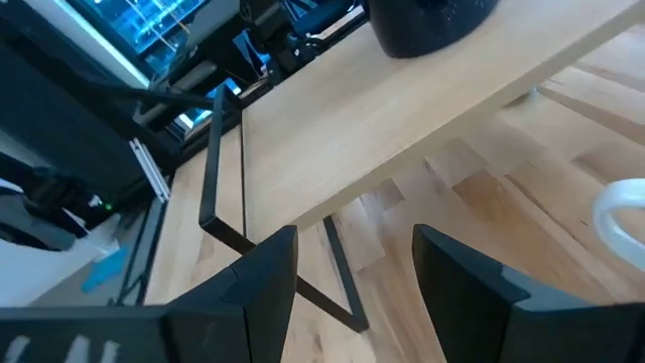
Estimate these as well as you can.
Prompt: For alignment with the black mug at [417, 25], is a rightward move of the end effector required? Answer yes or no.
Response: Yes.

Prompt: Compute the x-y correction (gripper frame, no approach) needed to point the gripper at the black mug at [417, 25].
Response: Right: 4.8 cm, then up: 7.7 cm.

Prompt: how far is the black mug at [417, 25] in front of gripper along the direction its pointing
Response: 14.4 cm.

